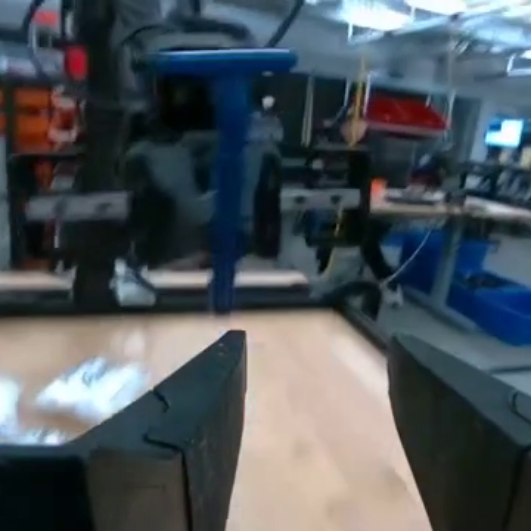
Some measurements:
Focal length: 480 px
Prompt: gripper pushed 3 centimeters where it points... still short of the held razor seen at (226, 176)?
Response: yes

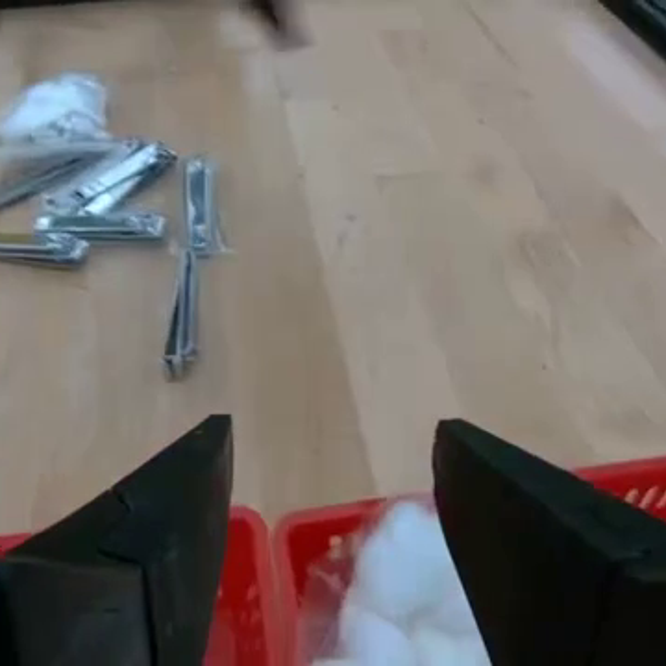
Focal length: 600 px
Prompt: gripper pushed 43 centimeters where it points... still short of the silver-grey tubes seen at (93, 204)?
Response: no

